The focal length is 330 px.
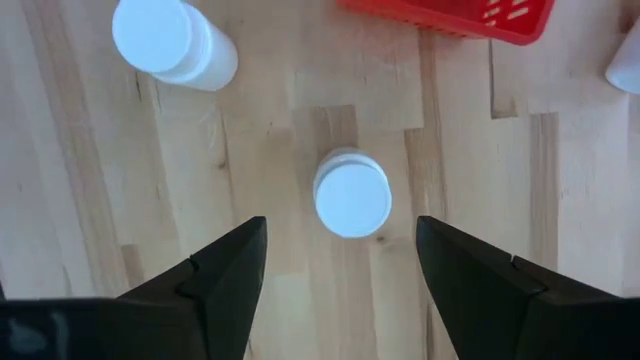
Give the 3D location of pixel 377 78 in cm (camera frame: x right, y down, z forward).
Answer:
(3.7, -6.4, 21.0)

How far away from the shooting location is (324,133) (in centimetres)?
21.7

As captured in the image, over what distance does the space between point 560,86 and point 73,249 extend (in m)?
0.354

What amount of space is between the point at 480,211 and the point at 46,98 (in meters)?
0.304

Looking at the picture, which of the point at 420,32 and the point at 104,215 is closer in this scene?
the point at 420,32

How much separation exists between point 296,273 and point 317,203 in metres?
0.100

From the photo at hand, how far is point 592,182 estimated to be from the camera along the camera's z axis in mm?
217

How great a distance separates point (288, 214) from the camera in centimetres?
22.6

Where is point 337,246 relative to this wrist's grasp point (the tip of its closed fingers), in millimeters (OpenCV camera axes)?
(2, 30, 120)

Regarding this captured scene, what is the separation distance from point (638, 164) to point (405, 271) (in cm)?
17.0

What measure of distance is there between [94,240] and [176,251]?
0.198ft

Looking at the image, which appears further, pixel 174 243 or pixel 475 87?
pixel 174 243

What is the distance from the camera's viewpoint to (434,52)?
20.6 cm

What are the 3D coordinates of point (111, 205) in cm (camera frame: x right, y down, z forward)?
(-14.7, 2.0, 22.8)

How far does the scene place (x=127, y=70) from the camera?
212 mm

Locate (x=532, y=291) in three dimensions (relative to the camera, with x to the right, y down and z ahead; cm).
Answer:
(4.0, 2.2, 6.1)

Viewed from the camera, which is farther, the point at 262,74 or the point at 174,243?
the point at 174,243

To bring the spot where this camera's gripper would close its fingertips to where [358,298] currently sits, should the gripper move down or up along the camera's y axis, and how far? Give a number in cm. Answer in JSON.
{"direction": "down", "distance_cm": 6.9}

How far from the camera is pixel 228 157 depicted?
22.1 centimetres

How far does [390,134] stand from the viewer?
216 mm

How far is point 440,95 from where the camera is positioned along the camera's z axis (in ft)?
0.690

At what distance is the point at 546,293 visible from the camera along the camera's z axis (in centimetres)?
6.0

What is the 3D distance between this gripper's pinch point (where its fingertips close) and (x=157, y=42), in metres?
0.117

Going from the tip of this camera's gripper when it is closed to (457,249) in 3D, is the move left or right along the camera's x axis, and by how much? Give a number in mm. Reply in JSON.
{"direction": "right", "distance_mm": 24}
